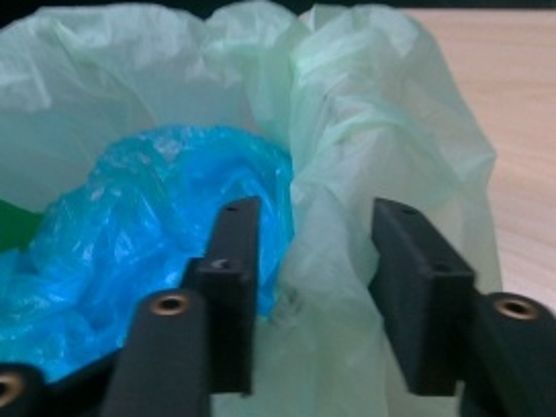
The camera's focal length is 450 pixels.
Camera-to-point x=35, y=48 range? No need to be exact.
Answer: 169 mm
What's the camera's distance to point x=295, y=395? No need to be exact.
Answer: 82 mm
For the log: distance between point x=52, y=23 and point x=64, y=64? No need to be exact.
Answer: 16 mm
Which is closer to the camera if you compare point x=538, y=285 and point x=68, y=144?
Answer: Point x=68, y=144
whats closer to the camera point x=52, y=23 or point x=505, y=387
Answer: Point x=505, y=387
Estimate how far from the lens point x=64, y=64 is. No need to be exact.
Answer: 172 mm
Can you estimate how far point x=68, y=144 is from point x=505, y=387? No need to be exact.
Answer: 177 mm
